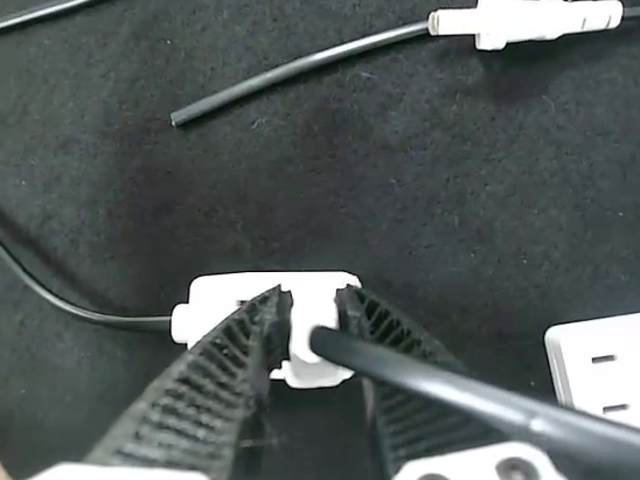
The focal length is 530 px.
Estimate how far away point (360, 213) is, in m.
0.164
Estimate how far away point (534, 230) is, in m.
0.154
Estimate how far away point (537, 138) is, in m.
0.157
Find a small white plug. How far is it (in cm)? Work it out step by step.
Position in the image: (502, 20)
Edge pixels: (429, 20), (620, 20)
Size in the image = 620 − 429 = 191 px
Real size ≈ 5.3 cm
Distance from the camera = focal length × real size / size in the image = 530 × 5.3 / 191 = 14.7 cm
